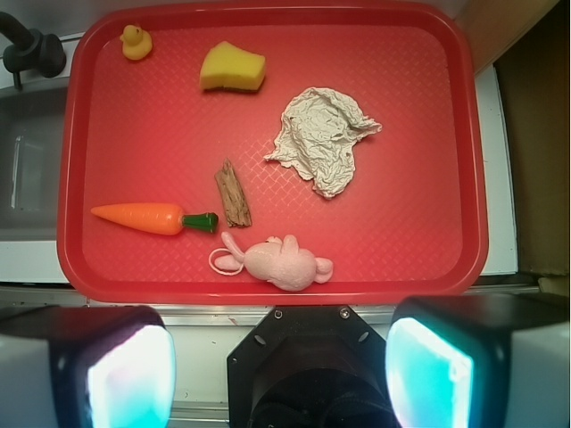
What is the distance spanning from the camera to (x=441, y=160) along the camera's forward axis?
28.3cm

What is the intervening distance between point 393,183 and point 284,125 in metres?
0.120

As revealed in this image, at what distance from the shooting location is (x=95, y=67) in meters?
0.304

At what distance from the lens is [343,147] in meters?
0.276

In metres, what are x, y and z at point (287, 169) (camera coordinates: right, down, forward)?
(0.016, -0.047, 0.285)

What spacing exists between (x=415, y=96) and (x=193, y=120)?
8.89 inches

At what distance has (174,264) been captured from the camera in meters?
0.278

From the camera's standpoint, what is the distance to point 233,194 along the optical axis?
0.275 metres

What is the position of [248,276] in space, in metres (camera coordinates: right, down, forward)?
(-0.021, 0.054, 0.272)

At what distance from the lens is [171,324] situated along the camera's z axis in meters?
0.279

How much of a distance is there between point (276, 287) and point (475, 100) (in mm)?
267

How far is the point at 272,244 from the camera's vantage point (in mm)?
260

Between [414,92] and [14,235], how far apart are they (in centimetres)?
45.1

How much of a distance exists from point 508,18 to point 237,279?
1.119 feet

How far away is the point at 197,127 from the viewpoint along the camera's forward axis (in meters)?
0.292

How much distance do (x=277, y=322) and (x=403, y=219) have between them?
15.2 centimetres

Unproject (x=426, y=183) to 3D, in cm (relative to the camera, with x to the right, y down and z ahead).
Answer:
(15.2, -3.4, 28.2)

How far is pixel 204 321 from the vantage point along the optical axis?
0.279m
